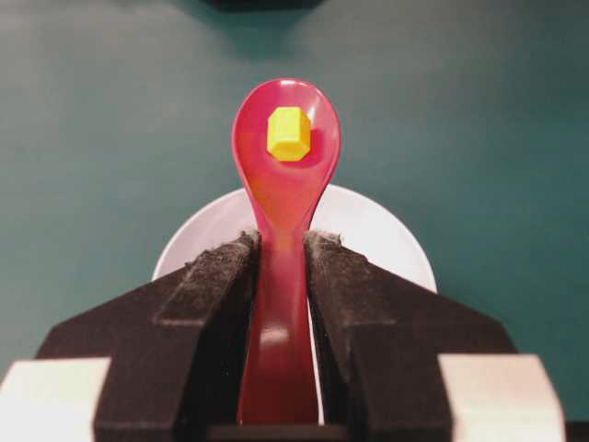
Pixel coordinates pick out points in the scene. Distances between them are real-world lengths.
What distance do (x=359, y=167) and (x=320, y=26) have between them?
19.4cm

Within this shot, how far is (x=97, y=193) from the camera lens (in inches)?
17.76

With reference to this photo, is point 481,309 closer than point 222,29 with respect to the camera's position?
Yes

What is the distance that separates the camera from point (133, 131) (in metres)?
0.495

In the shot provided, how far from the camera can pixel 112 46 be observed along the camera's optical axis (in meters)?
0.570

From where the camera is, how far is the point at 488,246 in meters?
0.418

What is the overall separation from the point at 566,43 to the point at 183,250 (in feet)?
1.430

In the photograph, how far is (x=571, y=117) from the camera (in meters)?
0.502

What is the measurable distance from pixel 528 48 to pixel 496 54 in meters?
0.034

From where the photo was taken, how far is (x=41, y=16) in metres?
0.602

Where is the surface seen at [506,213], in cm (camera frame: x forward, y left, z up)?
(43.7, -15.8, 1.2)

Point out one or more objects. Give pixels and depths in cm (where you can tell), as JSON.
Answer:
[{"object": "block", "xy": [287, 133]}, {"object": "bowl", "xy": [369, 230], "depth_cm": 36.9}, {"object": "spoon", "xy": [285, 188]}]

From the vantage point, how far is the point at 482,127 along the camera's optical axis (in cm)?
49.4

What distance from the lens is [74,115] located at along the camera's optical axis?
1.665 feet

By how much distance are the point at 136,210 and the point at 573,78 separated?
0.397 meters

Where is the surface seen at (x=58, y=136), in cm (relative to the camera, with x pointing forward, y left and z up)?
(49.1, 19.1, 7.6)

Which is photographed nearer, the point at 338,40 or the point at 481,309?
the point at 481,309

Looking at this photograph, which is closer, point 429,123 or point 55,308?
point 55,308
